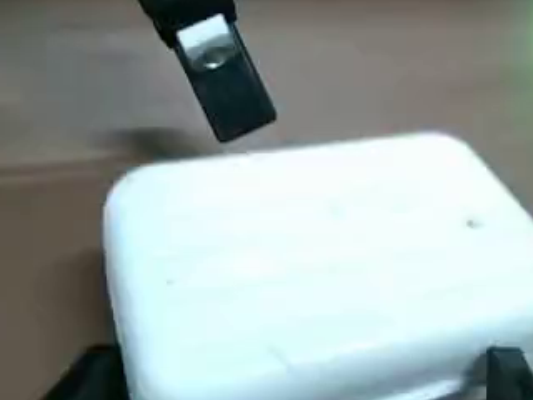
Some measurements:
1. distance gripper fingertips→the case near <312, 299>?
3.0 centimeters away.
